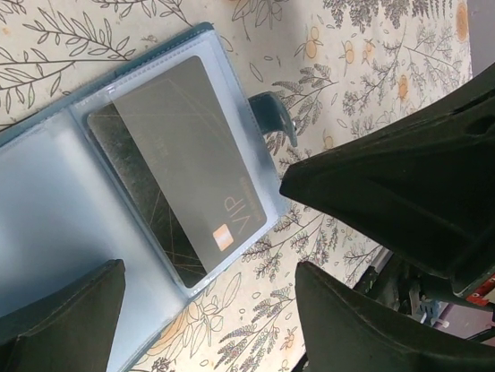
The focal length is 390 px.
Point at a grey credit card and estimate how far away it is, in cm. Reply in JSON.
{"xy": [162, 134], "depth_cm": 15.2}
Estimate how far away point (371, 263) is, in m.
0.31
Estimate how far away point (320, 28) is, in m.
0.24
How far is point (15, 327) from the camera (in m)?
0.08
